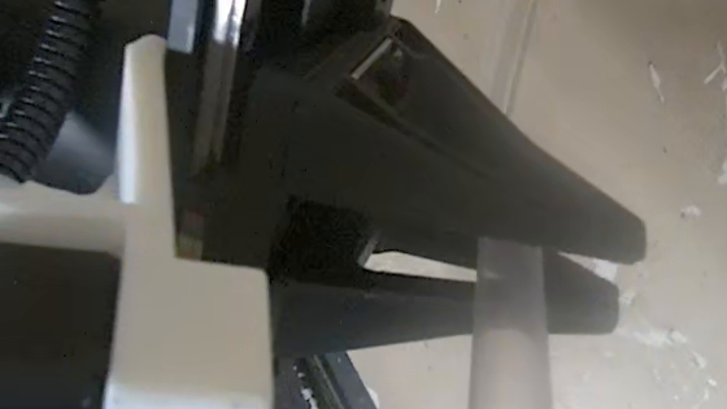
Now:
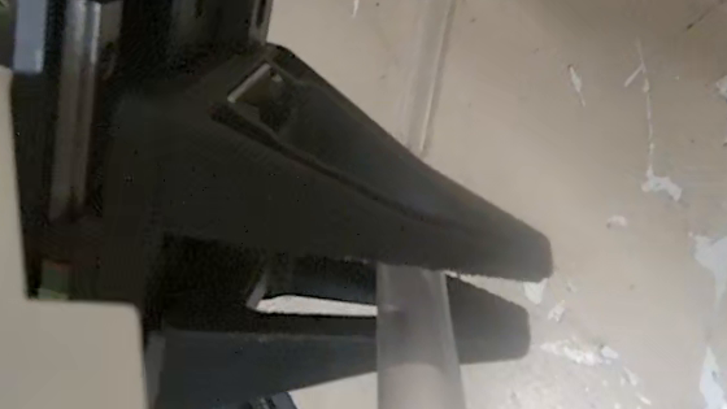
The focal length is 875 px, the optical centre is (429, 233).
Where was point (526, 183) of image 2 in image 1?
[602, 173]
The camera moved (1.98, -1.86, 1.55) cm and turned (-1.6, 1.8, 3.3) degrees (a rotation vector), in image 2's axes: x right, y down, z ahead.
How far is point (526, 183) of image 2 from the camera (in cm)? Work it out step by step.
Same point in image 1: (602, 173)
Lens distortion: small
With the camera's turn undone = (602, 173) rotated by (1.6, -1.8, -3.3) degrees = (570, 140)
Parallax in x = 570 - 526 = 44 px
Pixels from centre = 570 - 429 = 141 px
Depth = (focal length * move right - pixels from centre * move ahead) / parallax = (875 * 1.98 - 141 * 1.55) / 44 = (1732.5 - 218.55) / 44 = 1513.95 / 44 = 34.4 cm
